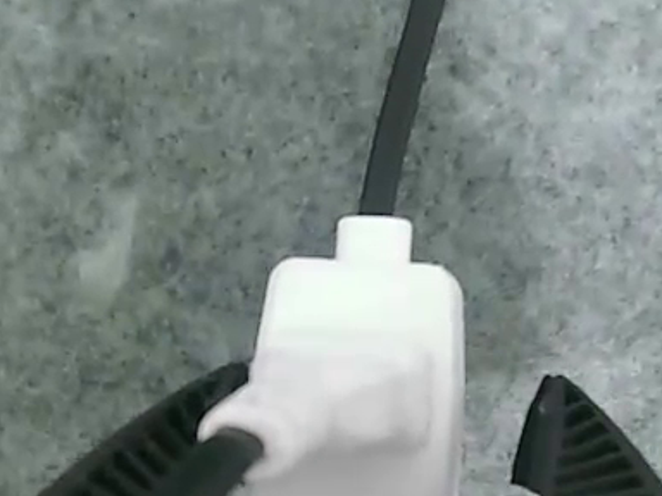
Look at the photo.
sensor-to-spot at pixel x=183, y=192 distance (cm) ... 13
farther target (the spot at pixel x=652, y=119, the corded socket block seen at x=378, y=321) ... spot at pixel x=652, y=119
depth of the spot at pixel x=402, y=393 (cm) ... 11
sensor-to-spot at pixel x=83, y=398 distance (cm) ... 13
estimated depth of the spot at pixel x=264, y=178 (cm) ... 13
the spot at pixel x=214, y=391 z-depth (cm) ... 11
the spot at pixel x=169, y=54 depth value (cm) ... 13
